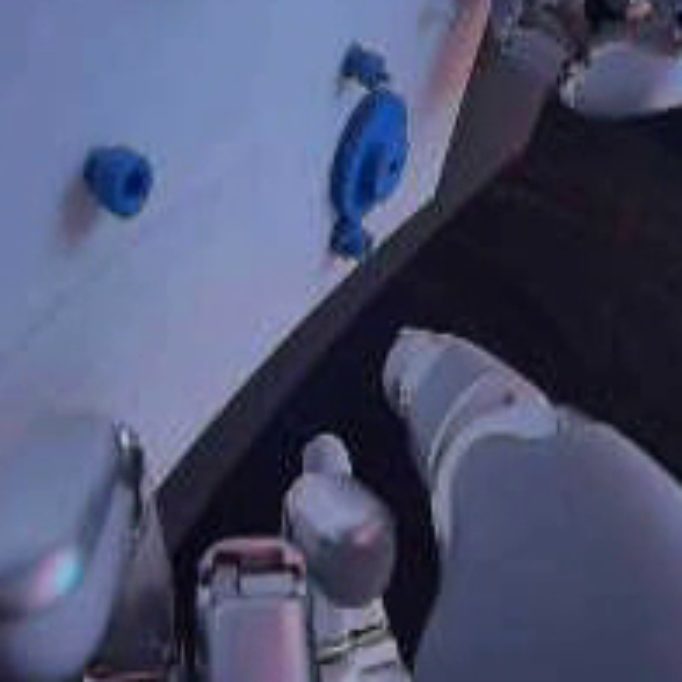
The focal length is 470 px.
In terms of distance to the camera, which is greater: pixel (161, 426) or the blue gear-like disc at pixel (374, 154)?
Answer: The blue gear-like disc at pixel (374, 154).
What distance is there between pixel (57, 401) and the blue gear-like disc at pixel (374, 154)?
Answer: About 0.18 m.
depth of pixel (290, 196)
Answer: About 0.23 m.
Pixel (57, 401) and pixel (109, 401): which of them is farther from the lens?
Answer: Pixel (109, 401).
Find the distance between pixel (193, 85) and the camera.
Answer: About 0.15 m.
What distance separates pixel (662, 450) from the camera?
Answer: About 0.79 m.
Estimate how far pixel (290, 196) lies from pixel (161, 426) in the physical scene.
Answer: About 0.10 m.
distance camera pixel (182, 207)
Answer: About 0.17 m.
